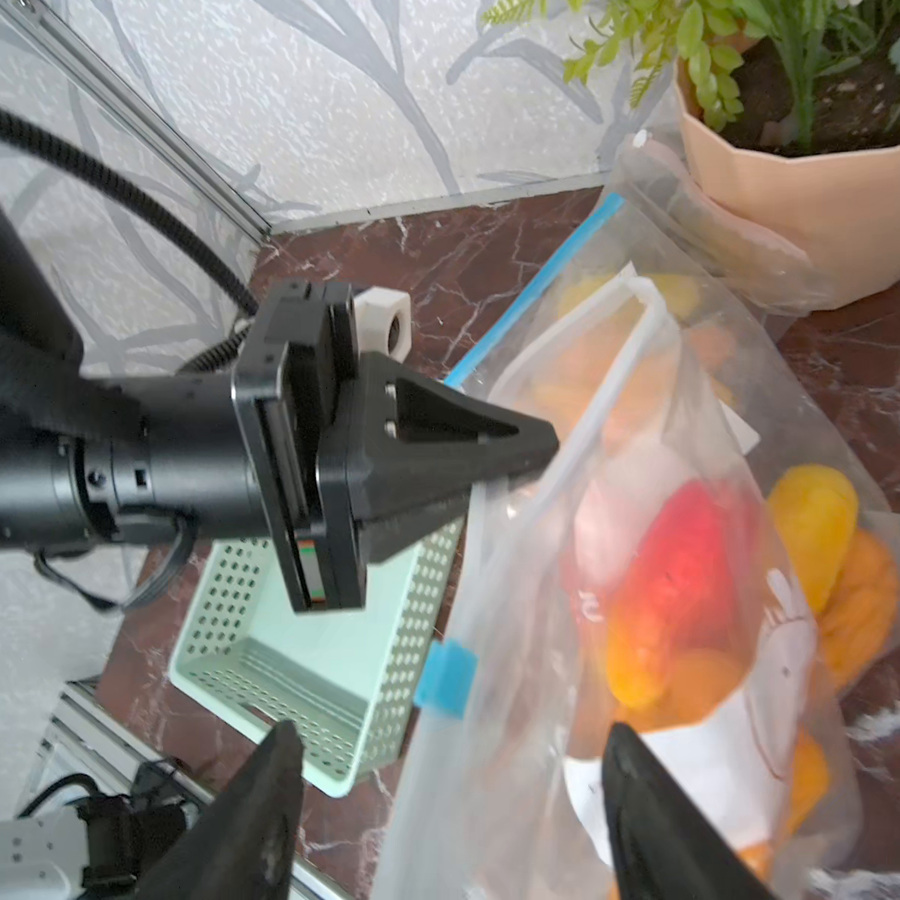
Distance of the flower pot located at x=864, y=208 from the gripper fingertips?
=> around 368 millimetres
